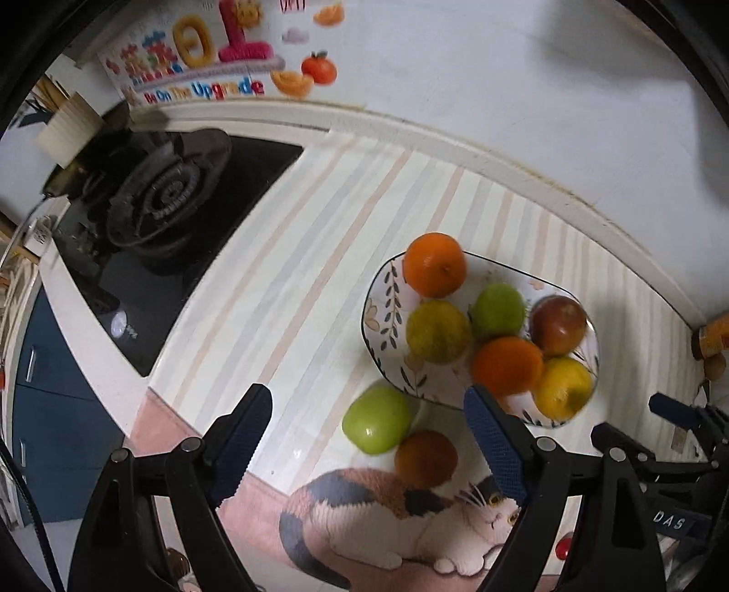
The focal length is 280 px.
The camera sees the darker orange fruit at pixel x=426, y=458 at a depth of 7.8 inches.
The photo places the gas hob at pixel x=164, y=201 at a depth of 13.1 inches.
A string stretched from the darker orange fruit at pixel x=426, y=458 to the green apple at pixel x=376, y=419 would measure 2.1 inches.
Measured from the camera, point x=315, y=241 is 12.5 inches away.
